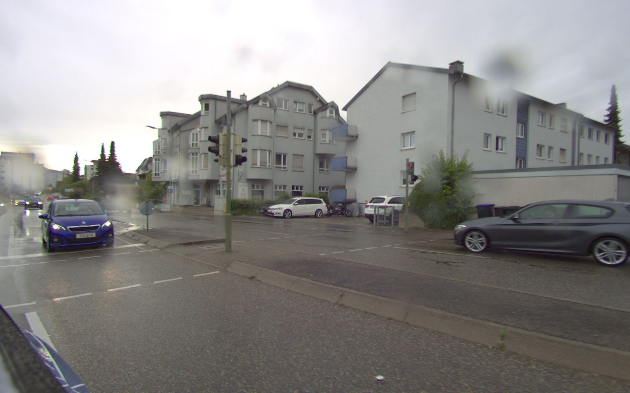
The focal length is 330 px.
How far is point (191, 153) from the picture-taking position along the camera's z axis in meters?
37.3

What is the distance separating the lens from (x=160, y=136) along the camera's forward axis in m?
45.5

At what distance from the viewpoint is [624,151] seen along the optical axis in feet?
162

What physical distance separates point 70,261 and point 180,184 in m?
32.5

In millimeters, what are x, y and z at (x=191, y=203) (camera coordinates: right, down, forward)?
(-14236, 979, 39296)

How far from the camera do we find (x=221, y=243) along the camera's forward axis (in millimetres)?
10447

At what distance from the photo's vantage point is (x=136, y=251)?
30.3 ft

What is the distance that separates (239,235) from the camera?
44.1ft

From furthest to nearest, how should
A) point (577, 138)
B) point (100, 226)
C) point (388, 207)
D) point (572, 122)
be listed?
1. point (577, 138)
2. point (572, 122)
3. point (388, 207)
4. point (100, 226)

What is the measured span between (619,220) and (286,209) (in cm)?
1803

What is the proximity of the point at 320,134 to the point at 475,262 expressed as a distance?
23271 millimetres

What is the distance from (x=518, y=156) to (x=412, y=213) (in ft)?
49.6

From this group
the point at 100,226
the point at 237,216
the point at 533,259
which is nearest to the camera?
the point at 533,259

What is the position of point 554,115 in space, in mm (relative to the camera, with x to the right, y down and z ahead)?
(20594, -6584, 27615)

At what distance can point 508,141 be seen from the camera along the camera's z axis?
23.9 m

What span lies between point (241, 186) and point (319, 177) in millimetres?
8933

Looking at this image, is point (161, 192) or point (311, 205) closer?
point (311, 205)

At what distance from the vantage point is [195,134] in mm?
37243

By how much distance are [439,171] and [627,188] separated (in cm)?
684

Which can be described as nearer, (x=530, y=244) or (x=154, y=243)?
(x=530, y=244)

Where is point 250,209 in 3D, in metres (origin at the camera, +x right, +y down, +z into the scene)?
(-4.94, 1.11, 27.10)

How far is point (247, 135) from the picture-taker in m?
31.6

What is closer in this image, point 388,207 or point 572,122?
point 388,207
